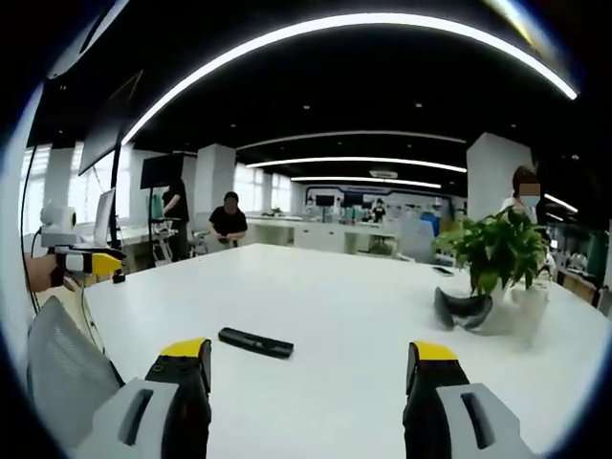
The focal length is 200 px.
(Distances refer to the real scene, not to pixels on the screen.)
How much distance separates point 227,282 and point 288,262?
359 mm

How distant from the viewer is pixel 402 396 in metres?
0.213

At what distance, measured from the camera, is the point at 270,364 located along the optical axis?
29.5 cm

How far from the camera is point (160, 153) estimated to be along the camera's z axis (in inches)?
117.39

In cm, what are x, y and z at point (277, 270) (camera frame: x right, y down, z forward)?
(-11.7, 10.8, 81.3)

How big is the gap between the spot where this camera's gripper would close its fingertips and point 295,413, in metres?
0.185

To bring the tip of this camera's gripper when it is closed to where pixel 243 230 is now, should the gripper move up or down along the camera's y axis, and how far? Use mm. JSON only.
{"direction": "up", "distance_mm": 205}

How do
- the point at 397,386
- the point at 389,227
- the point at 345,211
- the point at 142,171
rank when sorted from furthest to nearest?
1. the point at 345,211
2. the point at 389,227
3. the point at 142,171
4. the point at 397,386

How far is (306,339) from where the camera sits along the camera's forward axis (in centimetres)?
37.4

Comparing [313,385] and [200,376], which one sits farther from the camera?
[313,385]

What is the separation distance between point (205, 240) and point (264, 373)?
2.131m

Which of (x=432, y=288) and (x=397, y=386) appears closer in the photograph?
(x=397, y=386)

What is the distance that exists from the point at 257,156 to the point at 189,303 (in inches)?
176.17

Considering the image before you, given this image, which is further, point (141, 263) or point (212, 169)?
point (212, 169)

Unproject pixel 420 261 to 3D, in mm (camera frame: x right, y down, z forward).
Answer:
(1032, 161, 1621)

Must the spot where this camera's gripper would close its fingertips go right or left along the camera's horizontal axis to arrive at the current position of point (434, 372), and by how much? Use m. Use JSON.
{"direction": "right", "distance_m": 0.048}

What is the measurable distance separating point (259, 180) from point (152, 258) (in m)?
3.609

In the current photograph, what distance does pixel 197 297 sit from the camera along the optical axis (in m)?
0.504

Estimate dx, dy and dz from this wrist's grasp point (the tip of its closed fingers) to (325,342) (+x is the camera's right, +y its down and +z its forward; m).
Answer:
(0.026, 0.142, 0.238)

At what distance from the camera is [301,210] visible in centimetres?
507.2

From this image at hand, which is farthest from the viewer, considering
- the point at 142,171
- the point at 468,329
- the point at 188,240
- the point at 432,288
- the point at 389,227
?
the point at 389,227

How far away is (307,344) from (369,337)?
0.439 feet

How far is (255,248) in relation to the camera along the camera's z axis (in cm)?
121.5

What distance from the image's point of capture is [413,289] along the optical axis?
63.8 cm

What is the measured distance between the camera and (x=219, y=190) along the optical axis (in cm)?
320.6

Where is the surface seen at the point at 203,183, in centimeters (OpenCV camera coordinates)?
(-182.2, -107.1, 311.2)

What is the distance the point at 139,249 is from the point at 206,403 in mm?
2307
